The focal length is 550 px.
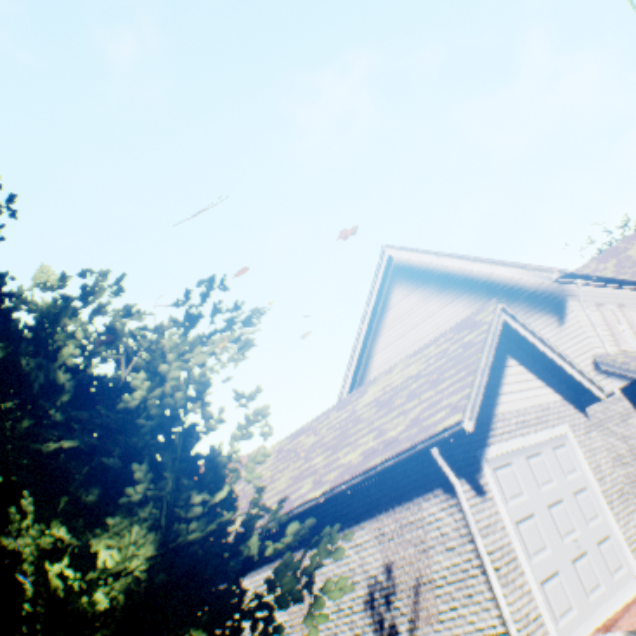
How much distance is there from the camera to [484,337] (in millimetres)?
10681

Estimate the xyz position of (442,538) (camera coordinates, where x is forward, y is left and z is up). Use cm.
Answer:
(967, -217, -363)

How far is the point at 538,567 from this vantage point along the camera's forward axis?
31.0ft

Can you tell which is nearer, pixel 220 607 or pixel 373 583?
pixel 220 607

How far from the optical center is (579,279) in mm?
15587

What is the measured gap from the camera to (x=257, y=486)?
11.3ft

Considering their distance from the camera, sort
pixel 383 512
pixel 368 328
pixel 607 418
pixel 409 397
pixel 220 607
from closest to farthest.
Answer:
pixel 220 607
pixel 383 512
pixel 409 397
pixel 607 418
pixel 368 328

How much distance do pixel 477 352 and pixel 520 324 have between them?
207cm

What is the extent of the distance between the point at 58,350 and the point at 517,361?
10.2 meters

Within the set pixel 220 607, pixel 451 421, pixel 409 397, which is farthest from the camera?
pixel 409 397

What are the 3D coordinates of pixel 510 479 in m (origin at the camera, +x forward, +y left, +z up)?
(10.09, -3.53, -2.87)

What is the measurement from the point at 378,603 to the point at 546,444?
4.38 meters

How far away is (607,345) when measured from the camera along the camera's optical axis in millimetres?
15017

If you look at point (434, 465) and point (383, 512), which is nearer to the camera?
point (434, 465)

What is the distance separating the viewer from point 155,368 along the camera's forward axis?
390 centimetres

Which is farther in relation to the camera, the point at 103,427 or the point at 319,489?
the point at 319,489

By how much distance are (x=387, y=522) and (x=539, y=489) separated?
2905 mm

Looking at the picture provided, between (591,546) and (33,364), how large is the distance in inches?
410

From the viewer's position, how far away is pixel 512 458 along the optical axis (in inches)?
410

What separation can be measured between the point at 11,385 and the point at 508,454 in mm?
8718

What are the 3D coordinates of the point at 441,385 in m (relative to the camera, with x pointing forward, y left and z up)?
(10.70, -2.43, -1.27)

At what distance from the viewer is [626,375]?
555 inches

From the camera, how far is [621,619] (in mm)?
9658
